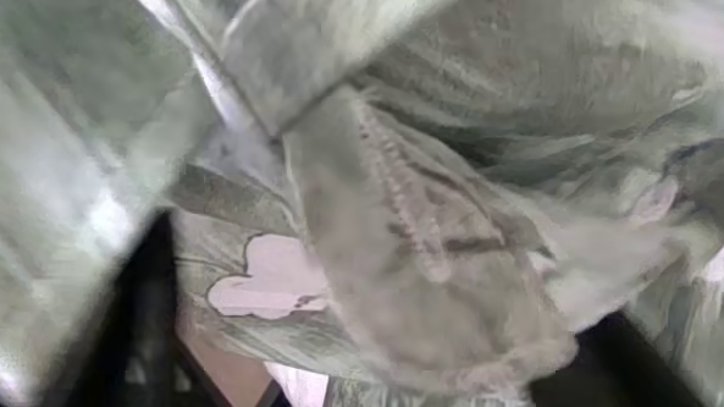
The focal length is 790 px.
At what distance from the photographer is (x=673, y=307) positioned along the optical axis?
15.13 inches

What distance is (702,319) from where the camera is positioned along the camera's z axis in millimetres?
378

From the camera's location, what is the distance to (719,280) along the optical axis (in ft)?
1.224

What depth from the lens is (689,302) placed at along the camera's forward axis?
1.253ft
